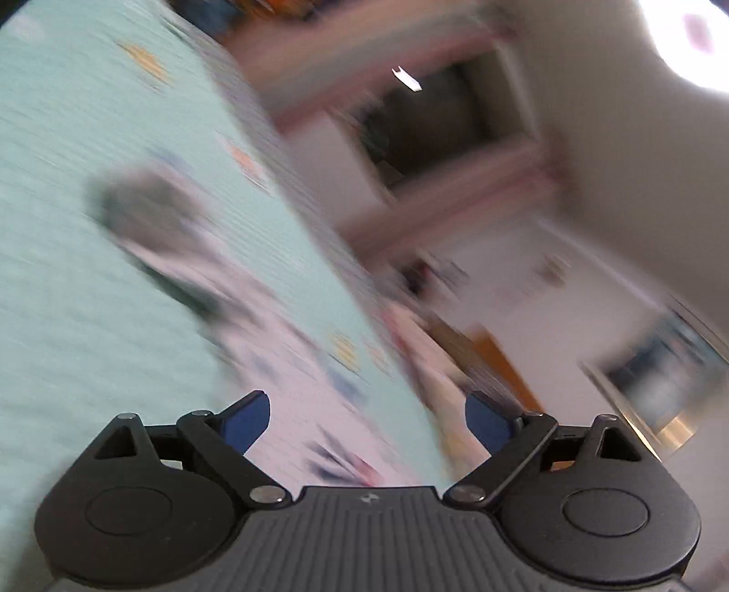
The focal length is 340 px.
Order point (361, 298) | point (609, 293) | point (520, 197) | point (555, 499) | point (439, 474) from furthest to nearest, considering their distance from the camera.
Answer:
point (520, 197) > point (609, 293) > point (361, 298) > point (439, 474) > point (555, 499)

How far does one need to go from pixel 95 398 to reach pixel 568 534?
16.8cm

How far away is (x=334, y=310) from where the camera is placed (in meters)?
0.688

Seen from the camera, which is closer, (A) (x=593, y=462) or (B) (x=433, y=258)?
(A) (x=593, y=462)

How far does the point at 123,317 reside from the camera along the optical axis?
5.89 inches

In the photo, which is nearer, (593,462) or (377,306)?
(593,462)

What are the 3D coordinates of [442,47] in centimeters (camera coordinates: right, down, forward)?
(53.2, -191.9, 183.2)

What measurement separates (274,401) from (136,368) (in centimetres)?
13.2

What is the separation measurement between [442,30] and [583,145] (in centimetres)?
138.1

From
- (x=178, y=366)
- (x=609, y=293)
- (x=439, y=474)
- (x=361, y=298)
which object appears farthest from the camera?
(x=609, y=293)

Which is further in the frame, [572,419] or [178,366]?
[572,419]

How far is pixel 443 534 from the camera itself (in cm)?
4.8

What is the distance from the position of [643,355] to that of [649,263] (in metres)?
0.853

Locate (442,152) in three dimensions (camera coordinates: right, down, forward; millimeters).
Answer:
(712, -1565, 2964)

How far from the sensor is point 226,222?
360 millimetres

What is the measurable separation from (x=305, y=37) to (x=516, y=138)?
2.013 m

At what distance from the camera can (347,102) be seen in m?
2.006

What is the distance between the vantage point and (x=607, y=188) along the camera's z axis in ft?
6.722

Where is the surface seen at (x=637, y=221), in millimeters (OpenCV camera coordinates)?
(2000, -699, 1866)

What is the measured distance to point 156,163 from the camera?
24.7 centimetres

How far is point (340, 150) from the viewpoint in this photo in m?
2.271

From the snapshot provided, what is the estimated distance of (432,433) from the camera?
1.100 m

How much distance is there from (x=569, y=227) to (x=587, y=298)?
0.952 m
